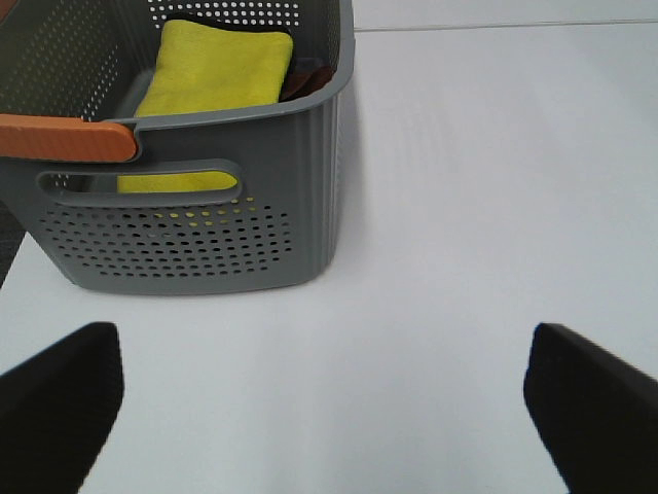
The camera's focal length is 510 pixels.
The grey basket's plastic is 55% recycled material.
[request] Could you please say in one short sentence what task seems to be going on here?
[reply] The gripper seems to be putting cloths into a basket or taking them out.
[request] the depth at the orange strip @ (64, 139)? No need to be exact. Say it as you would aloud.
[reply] Twenty-six centimetres
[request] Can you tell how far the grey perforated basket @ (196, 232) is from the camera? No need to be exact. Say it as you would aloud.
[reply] Thirty-four centimetres
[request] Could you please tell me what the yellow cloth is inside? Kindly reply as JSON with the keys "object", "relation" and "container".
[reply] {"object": "yellow cloth", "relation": "in", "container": "grey basket"}
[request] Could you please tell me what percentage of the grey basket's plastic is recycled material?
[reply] 55%
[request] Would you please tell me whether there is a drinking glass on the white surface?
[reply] No, there isn't.
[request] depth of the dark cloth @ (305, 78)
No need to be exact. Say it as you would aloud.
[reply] Fifty-four centimetres
